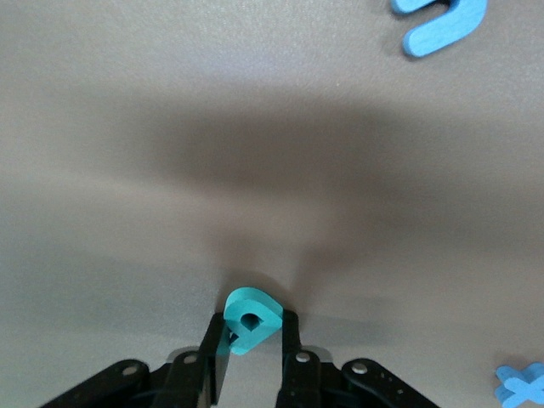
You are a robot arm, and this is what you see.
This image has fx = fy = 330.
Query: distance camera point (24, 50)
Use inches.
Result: Point (24, 50) sits about 4.3 in away.
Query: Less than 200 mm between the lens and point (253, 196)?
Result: Yes
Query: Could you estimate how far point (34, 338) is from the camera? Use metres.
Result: Somewhere near 0.161 m.
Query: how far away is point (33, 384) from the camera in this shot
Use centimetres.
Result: Roughly 17.4 cm from the viewpoint.
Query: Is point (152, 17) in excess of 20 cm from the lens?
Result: No
